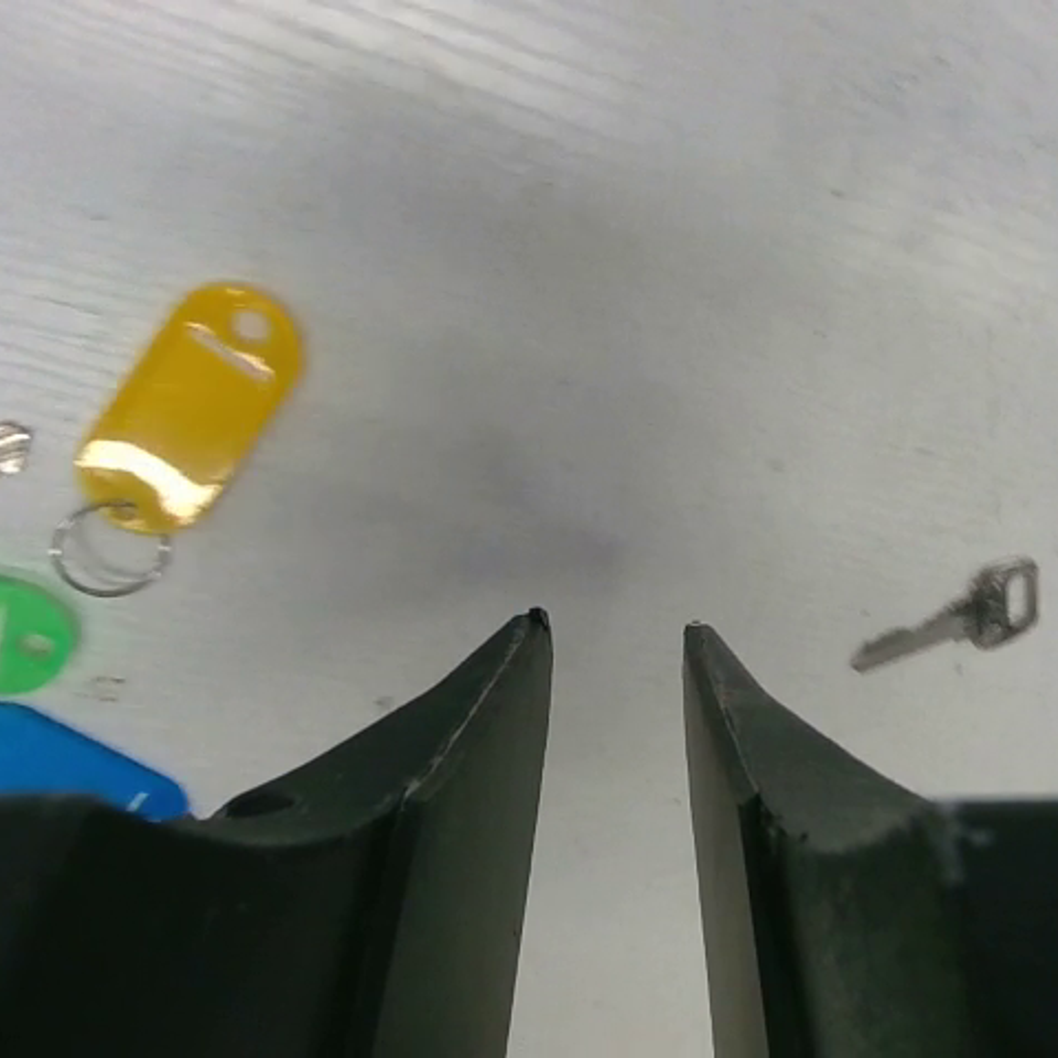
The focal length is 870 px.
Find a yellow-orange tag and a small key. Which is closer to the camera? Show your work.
Yellow-orange tag: at (221, 364), depth ≈ 14.7 cm
Small key: at (995, 611), depth ≈ 22.0 cm
Depths: 14.7 < 22.0
Closer to the camera: yellow-orange tag
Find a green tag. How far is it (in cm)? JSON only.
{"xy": [7, 633], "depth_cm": 15.4}
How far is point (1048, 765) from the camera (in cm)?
25.1
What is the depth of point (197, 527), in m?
0.157
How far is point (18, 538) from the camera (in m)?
0.150
